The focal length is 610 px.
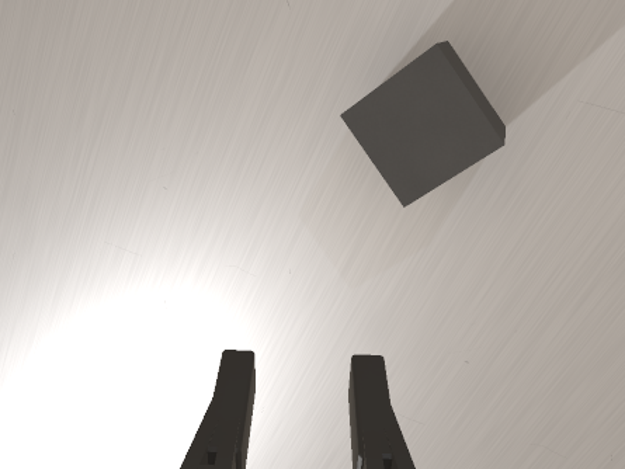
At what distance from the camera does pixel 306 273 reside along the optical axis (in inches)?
11.55

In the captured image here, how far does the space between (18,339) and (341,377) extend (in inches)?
8.02

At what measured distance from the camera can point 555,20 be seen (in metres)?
0.229

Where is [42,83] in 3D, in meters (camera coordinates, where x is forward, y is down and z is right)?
(0.305, -0.076, -0.137)

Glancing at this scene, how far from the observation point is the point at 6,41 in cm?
30.3

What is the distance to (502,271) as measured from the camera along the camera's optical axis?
0.265 m

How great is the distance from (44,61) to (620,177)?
26.9 cm

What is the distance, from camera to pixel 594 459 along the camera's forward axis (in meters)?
0.279

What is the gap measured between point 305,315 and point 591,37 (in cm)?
17.2

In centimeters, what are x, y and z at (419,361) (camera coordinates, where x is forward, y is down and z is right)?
(29.0, 6.1, 5.1)

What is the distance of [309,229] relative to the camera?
0.938 feet

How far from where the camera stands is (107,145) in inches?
11.99

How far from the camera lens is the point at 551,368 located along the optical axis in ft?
0.892
